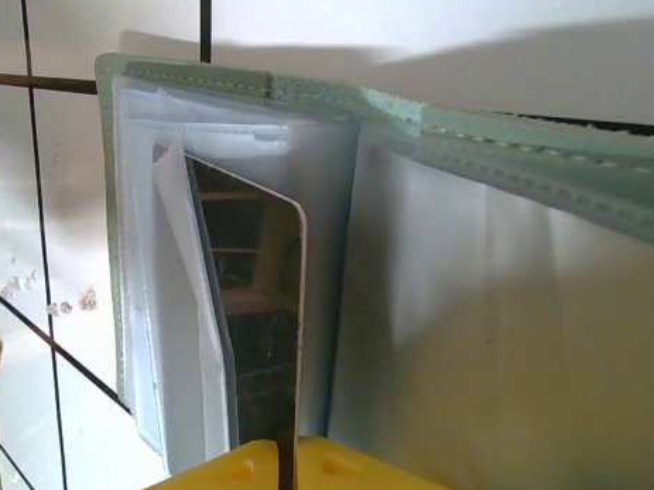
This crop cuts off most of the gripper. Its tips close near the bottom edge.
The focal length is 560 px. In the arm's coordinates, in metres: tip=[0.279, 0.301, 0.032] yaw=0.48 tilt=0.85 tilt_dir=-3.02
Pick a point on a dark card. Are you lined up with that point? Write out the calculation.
Dark card: at (256, 301)
Spot straight below the gripper: (364, 429)
Gap right in the picture ≈ -0.007 m
Gap up in the picture ≈ 0.028 m
Picture right, in the arm's axes = (cos(yaw), sin(yaw)) = (cos(0.48), sin(0.48)) = (0.887, 0.462)
Picture up, in the arm's axes = (-sin(yaw), cos(yaw)) = (-0.462, 0.887)
Move = gap right × picture right + gap up × picture up = -0.007 × (0.887, 0.462) + 0.028 × (-0.462, 0.887) = (-0.019, 0.022) m
Goal = tip + move = (0.279, 0.301) + (-0.019, 0.022) = (0.260, 0.323) m
Distance to move = √((-0.019)² + 0.022²) = 0.029 m
Lined up (within 0.02 m)? 0.029 ≥ 0.02, so no
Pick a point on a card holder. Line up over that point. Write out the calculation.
Card holder: at (503, 153)
Spot straight below the gripper: (364, 429)
Gap right in the picture ≈ 0.025 m
Gap up in the picture ≈ 0.051 m
Picture right, in the arm's axes = (cos(yaw), sin(yaw)) = (cos(0.48), sin(0.48)) = (0.887, 0.462)
Picture up, in the arm's axes = (-sin(yaw), cos(yaw)) = (-0.462, 0.887)
Move = gap right × picture right + gap up × picture up = 0.025 × (0.887, 0.462) + 0.051 × (-0.462, 0.887) = (-0.001, 0.057) m
Goal = tip + move = (0.279, 0.301) + (-0.001, 0.057) = (0.278, 0.358) m
Distance to move = √((-0.001)² + 0.057²) = 0.057 m
Lined up already (within 0.02 m)? 0.057 ≥ 0.02, so no
